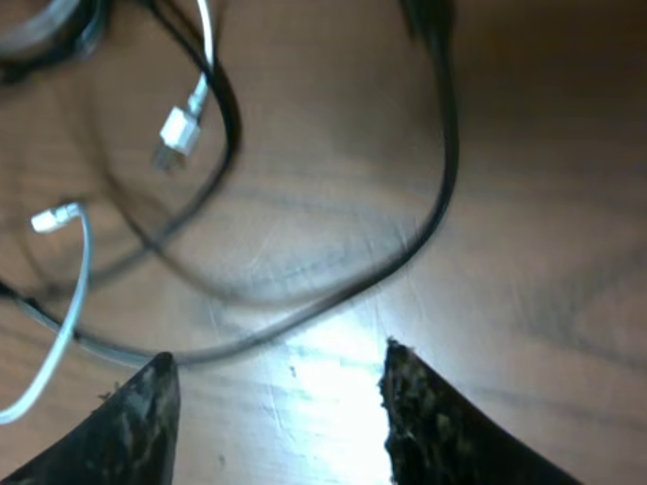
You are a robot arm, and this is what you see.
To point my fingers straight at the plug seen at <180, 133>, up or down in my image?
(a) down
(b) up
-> (b)
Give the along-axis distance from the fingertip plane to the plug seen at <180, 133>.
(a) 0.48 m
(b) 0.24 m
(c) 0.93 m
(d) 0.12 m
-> (d)
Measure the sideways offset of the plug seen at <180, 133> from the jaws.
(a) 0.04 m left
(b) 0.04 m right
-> (a)
